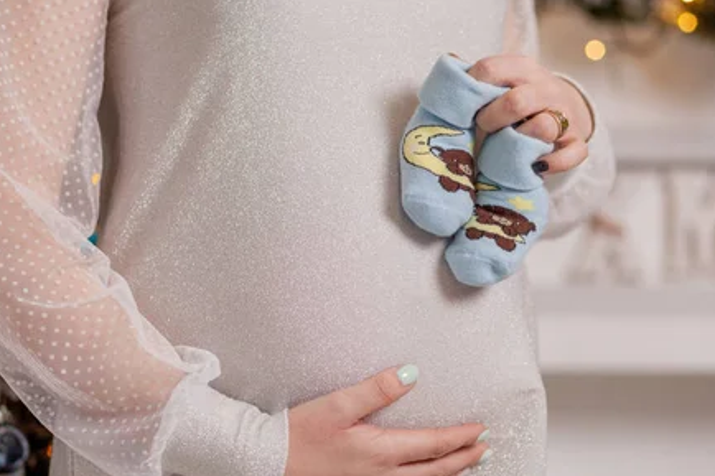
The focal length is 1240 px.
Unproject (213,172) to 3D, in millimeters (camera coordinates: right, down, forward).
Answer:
(-115, -53, 985)

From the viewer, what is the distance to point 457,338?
3.36 feet

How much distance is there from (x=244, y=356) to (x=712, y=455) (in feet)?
5.98

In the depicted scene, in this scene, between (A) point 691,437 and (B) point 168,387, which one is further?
(A) point 691,437

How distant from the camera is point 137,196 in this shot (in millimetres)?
1008

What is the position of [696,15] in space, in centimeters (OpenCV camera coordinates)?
(65, -43, 238)

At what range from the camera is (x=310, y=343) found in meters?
0.98

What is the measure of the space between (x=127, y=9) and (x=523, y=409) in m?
0.47

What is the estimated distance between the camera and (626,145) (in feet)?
8.12

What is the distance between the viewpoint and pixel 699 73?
2.53m

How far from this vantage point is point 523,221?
40.4 inches

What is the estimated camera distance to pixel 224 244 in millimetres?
985

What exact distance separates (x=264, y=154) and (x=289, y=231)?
0.21 ft

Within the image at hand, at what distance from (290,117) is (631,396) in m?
1.76

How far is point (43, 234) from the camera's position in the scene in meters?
0.91

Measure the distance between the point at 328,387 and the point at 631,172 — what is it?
1.65 meters

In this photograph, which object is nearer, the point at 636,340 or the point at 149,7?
the point at 149,7

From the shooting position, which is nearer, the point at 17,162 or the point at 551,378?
the point at 17,162

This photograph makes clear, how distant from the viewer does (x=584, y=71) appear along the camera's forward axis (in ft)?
8.32

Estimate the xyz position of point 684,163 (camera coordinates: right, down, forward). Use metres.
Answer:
(0.66, -0.15, 2.50)

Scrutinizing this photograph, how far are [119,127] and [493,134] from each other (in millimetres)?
314
